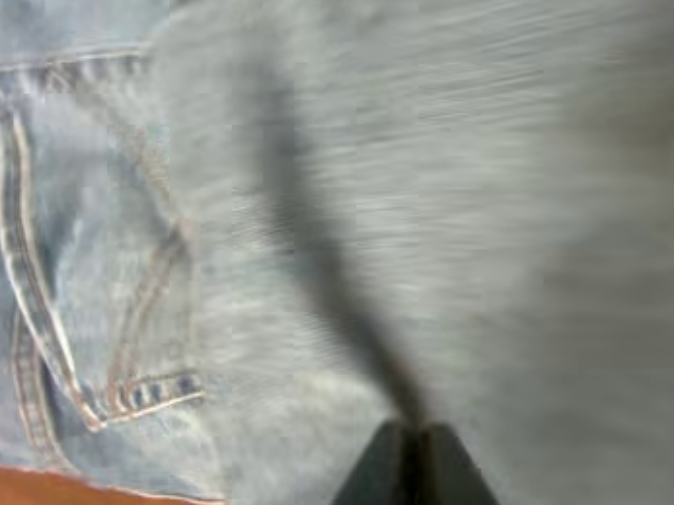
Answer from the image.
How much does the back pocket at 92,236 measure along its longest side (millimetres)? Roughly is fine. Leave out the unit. 134
